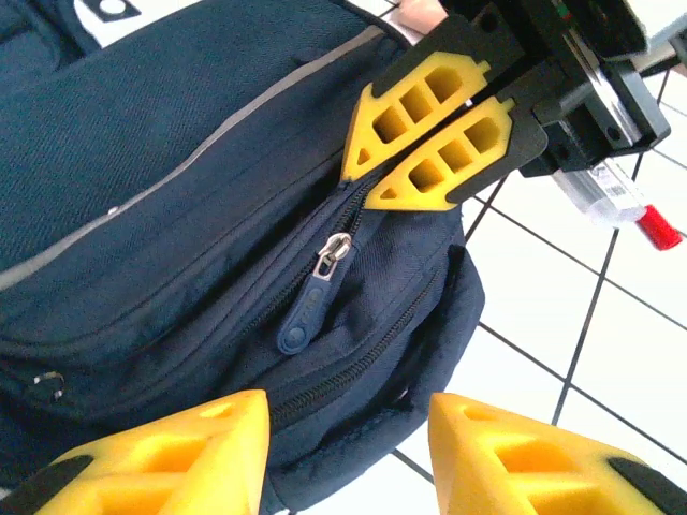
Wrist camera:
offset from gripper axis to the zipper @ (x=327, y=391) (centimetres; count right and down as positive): [-0.7, 4.0]
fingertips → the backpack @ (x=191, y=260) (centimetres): 9.4
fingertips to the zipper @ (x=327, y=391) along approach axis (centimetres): 4.9
